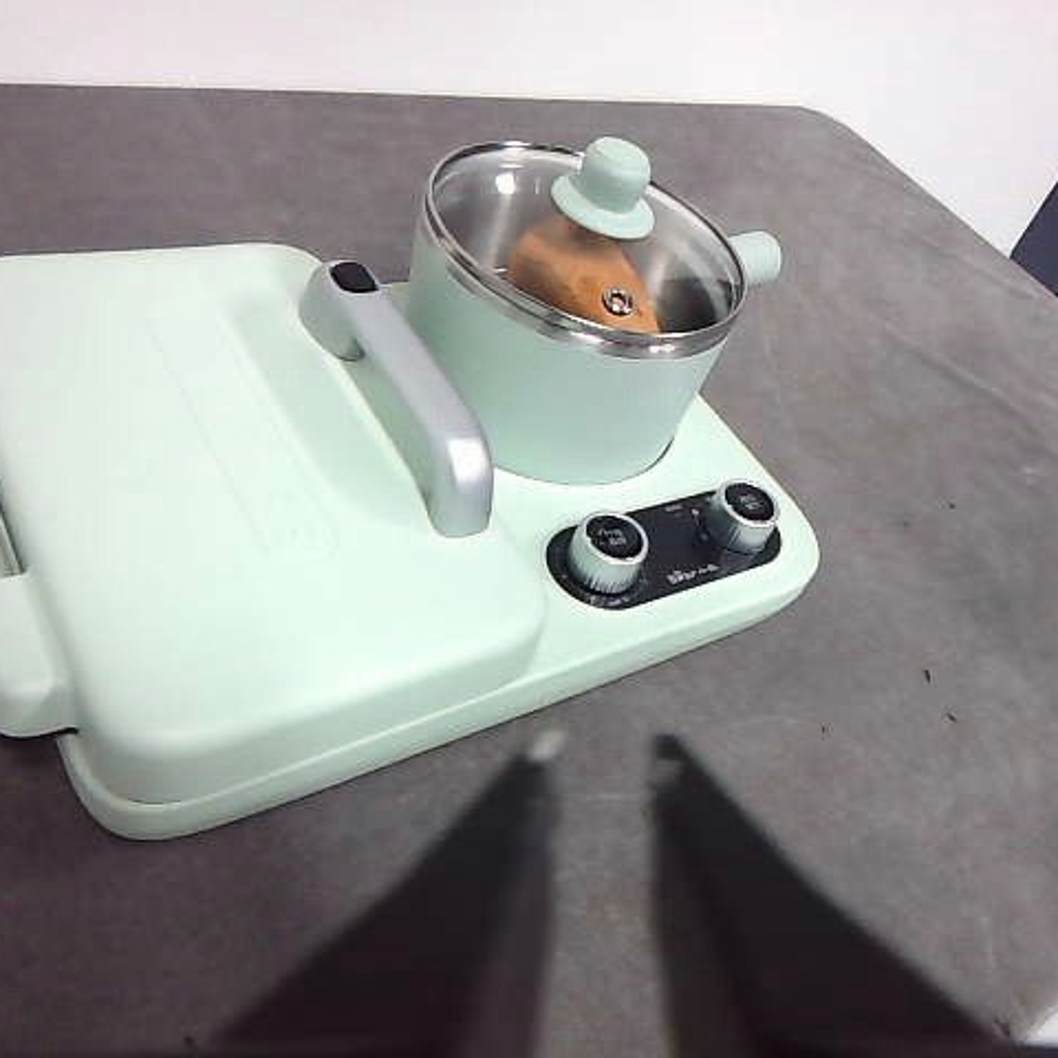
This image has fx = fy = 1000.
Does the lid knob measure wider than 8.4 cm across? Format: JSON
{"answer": false}
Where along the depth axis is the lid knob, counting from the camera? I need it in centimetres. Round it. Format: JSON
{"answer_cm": 45}
